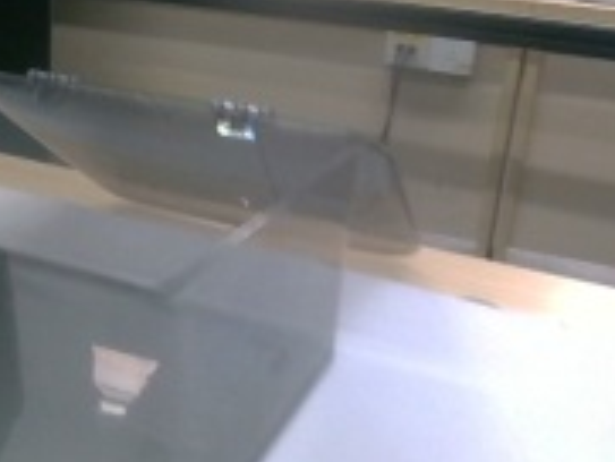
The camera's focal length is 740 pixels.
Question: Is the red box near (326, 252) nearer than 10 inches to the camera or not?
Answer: can't see any red box

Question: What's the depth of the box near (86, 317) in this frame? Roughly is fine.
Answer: 7 inches

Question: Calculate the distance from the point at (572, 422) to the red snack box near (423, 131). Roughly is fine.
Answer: no red snack box in this image

